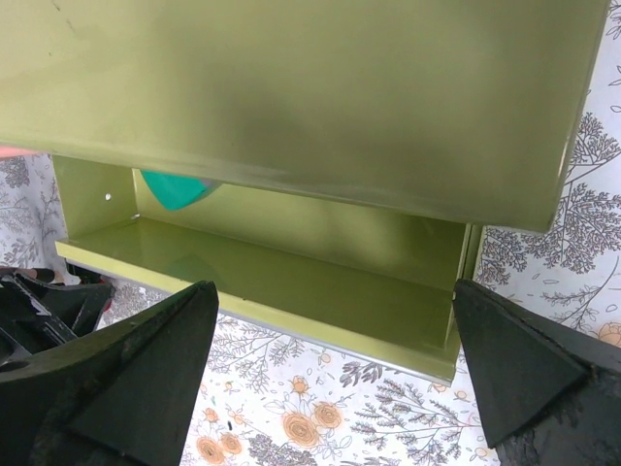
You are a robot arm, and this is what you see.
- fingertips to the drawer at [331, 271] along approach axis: 2.2 in
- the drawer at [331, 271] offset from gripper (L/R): 0.1 in left
